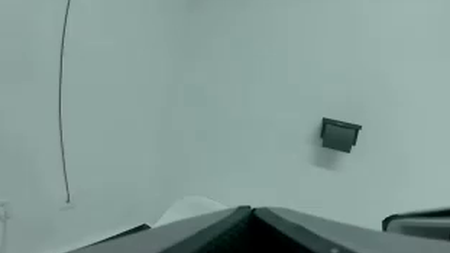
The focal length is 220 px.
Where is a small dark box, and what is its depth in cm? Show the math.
Position in the image: (340, 136)
Edges: (321, 132), (356, 139)
Apparent span = √((356 − 321)² + (139 − 132)²) = 36 px
Actual span ≈ 16.5 cm
Distance = focal length × actual span ÷ apparent span = 220 × 16.5 ÷ 36 = 100.8 cm
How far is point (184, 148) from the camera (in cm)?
137.8
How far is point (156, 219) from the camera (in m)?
1.39
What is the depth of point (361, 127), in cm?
91.9
